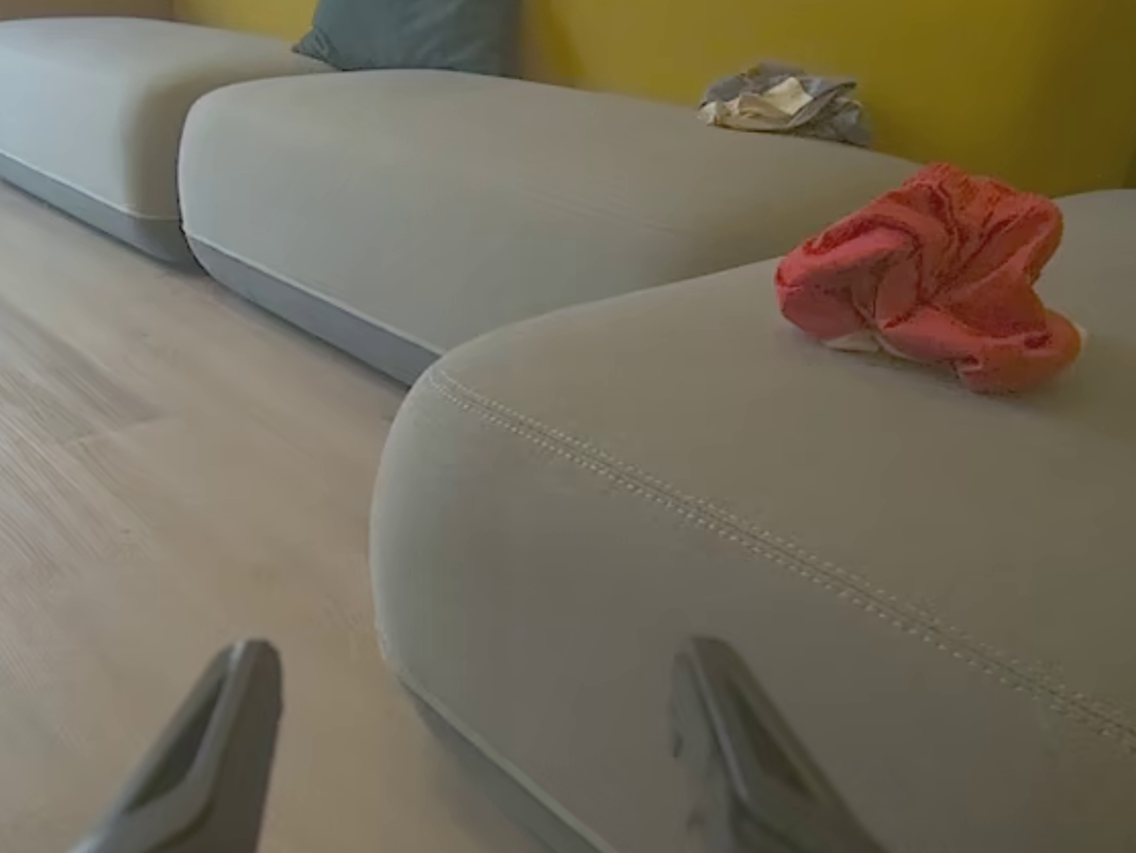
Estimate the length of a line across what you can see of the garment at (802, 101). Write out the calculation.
Physical span ≈ 18.8 cm
Endpoints: (707, 90), (861, 109)
Span in the image = √((861 − 707)² + (109 − 90)²) = 155 px
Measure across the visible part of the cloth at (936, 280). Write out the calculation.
Physical span ≈ 11.2 cm
Endpoints: (912, 360), (970, 174)
Span in the image = √((970 − 912)² + (360 − 174)²) = 195 px
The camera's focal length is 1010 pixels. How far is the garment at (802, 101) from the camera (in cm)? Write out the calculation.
Distance from the camera = focal length × physical span ÷ span in the image = 1010 × 18.8 ÷ 155 = 122.5 cm
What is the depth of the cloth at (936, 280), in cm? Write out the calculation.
Distance from the camera = focal length × physical span ÷ span in the image = 1010 × 11.2 ÷ 195 = 58.0 cm
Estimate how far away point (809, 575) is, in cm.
45.2
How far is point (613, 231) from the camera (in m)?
1.00
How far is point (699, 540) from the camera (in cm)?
49.0
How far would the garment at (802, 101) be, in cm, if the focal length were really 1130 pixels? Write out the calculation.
Distance from the camera = focal length × physical span ÷ span in the image = 1130 × 18.8 ÷ 155 = 137.1 cm
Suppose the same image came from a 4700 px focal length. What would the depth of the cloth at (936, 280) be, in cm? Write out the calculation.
Distance from the camera = focal length × physical span ÷ span in the image = 4700 × 11.2 ÷ 195 = 269.9 cm
